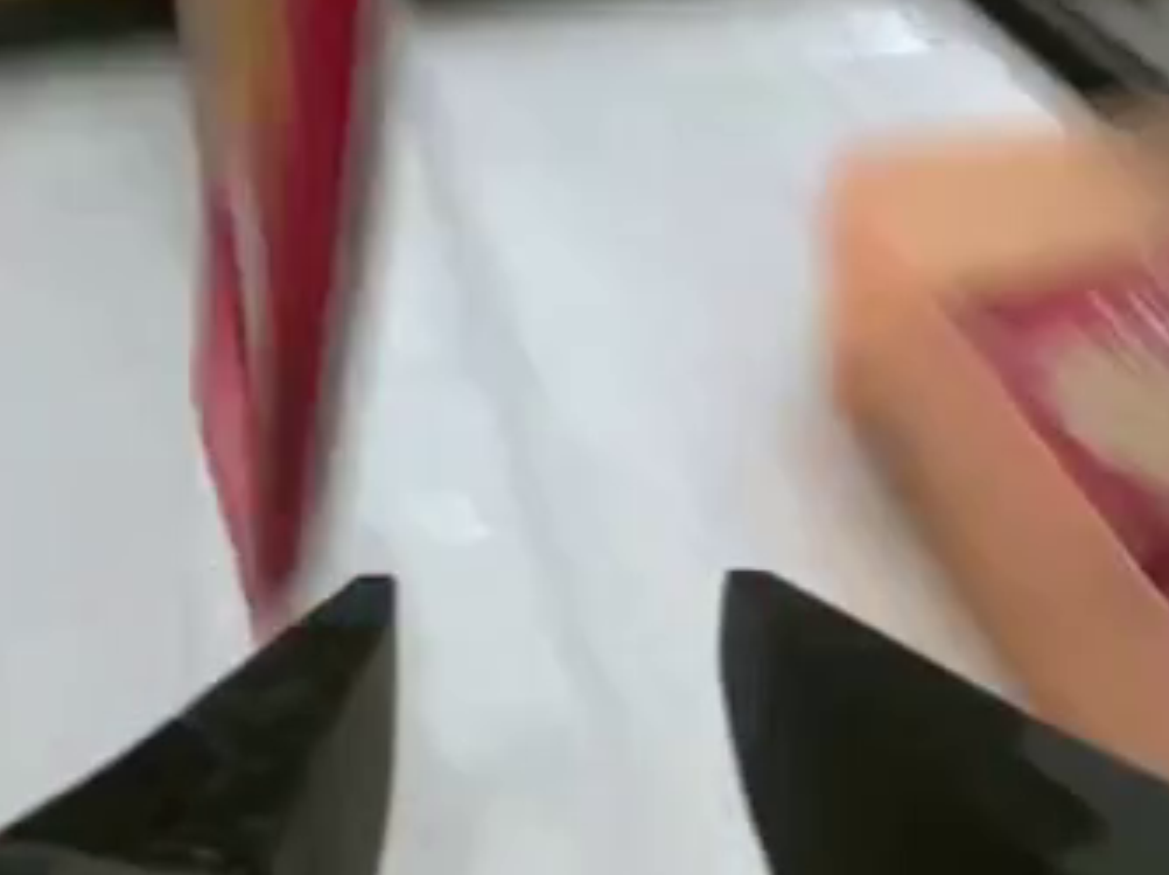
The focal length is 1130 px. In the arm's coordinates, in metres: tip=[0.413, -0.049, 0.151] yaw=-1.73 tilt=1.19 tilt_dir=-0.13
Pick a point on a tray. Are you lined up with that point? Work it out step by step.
Tray: at (1097, 554)
Going straight down, the gripper lands: below the picture
Error right in the picture ~ 0.113 m
Error up in the picture ~ 0.083 m
Picture right, in the arm's axes = (cos(yaw), sin(yaw)) = (cos(-1.73), sin(-1.73)) = (-0.159, -0.987)
Picture up, in the arm's axes = (-sin(yaw), cos(yaw)) = (0.987, -0.159)
Move = error right * picture right + error up * picture up = 0.113 * (-0.159, -0.987) + 0.083 * (0.987, -0.159) = (0.064, -0.125) m
Goal = tip + move = (0.413, -0.049) + (0.064, -0.125) = (0.477, -0.174) m
Distance to move = sqrt(0.064**2 + (-0.125)**2) = 0.140 m
Lined up (within 0.02 m)? 0.140 >= 0.02, so no
